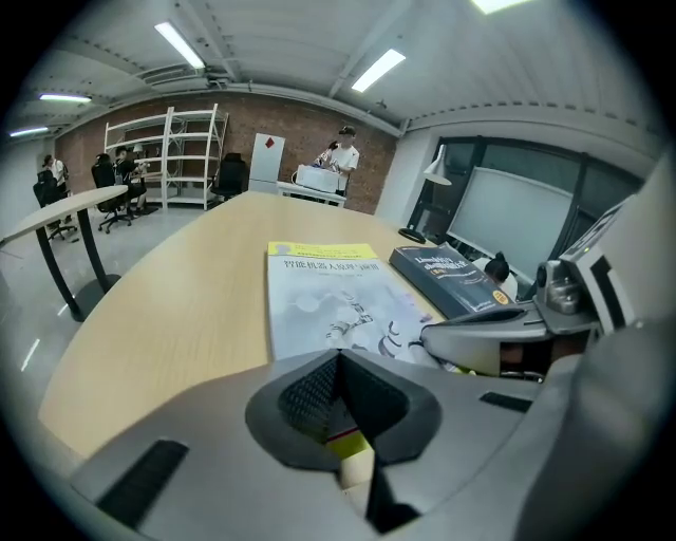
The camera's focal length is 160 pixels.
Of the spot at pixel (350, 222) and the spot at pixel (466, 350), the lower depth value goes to the spot at pixel (466, 350).
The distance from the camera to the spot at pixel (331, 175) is 169.0 cm.
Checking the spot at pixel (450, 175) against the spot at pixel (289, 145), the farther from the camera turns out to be the spot at pixel (289, 145).
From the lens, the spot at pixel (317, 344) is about 11.7 cm away.
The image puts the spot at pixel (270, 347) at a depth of 11.8 cm.
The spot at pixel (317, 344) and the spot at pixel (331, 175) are 195.9 cm apart.
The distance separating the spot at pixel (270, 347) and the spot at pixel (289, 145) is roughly 386.0 cm.
